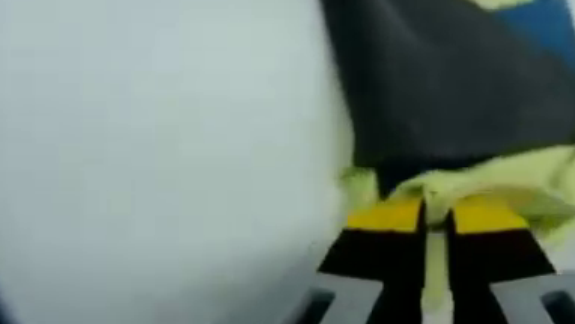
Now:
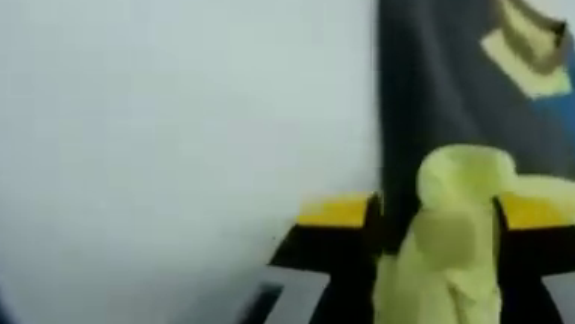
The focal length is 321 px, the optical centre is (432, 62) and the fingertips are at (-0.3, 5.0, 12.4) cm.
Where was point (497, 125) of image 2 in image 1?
[460, 49]
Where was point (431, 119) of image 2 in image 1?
[386, 57]
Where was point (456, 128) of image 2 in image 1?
[415, 61]
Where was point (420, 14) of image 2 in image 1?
out of view
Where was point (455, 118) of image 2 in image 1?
[411, 50]
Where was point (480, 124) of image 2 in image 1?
[441, 50]
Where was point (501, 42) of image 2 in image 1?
out of view
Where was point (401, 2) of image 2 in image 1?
out of view
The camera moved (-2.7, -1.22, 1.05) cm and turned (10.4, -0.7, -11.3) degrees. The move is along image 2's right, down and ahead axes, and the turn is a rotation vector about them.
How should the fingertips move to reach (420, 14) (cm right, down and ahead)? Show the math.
Match in image 1: out of view, so can't triangulate
Depth by eye ≈ 18.2 cm
Right of the camera = (x - centre x) · depth / focal length = (420 - 432) · 18.2 / 321 = -0.7 cm
Down from the camera = (y - centre y) · depth / focal length = (14 - 62) · 18.2 / 321 = -2.7 cm
From the fingertips = (right, down, depth) - fingertips = (-0.7, -2.7, 18.2) - (-0.3, 5.0, 12.4) = (-0.4, -7.7, 5.8) cm
Would the fingertips close on that exact spot? no
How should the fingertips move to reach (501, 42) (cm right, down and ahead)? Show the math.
Match in image 1: out of view, so can't triangulate
Depth by eye ≈ 24.6 cm
Right of the camera = (x - centre x) · depth / focal length = (501 - 432) · 24.6 / 321 = 5.3 cm
Down from the camera = (y - centre y) · depth / focal length = (42 - 62) · 24.6 / 321 = -1.5 cm
From the fingertips = (right, down, depth) - fingertips = (5.3, -1.5, 24.6) - (-0.3, 5.0, 12.4) = (5.6, -6.5, 12.2) cm
Would the fingertips close on that exact spot? no
